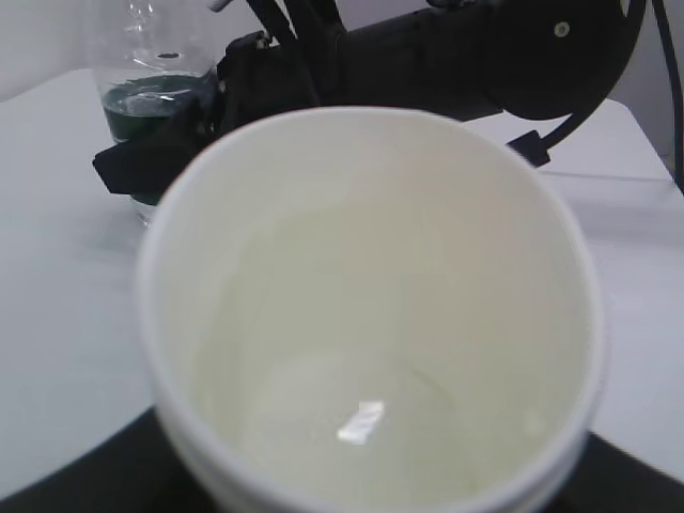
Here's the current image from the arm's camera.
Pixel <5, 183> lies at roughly 37.9 cm from the camera.
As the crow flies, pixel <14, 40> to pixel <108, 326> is 42.1 cm.
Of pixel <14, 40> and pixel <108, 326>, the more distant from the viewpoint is pixel <14, 40>.
